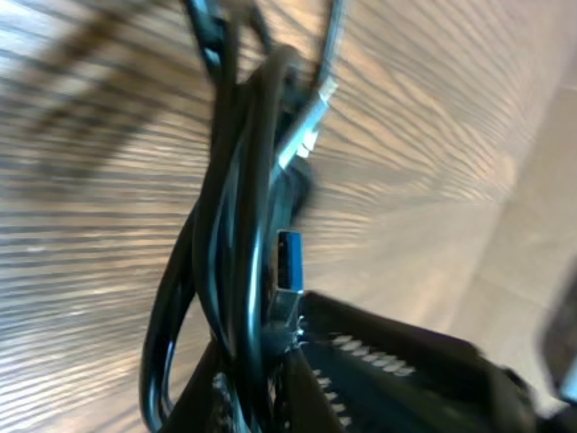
**I want to know how far pixel (163,127) is from the camera. (in centimetres)**
As far as I can tell, pixel (163,127) is 13.4 cm from the camera.

**Guess how far pixel (85,17) is from the lens. (in centimetres)**
Pixel (85,17) has a depth from the camera of 10.2 cm.

**the depth at pixel (89,415) in centimetres?**
The depth of pixel (89,415) is 15.8 cm.

**What depth would a depth sensor at the camera report for pixel (46,270) in centimetres?**
Pixel (46,270) has a depth from the camera of 12.1 cm.

**Find the depth of pixel (115,23). (in centimetres)**
The distance from the camera to pixel (115,23) is 10.8 cm.

**For pixel (172,313) and pixel (118,411), whose distance to the camera is larger?**
Of pixel (172,313) and pixel (118,411), the more distant from the viewpoint is pixel (118,411).

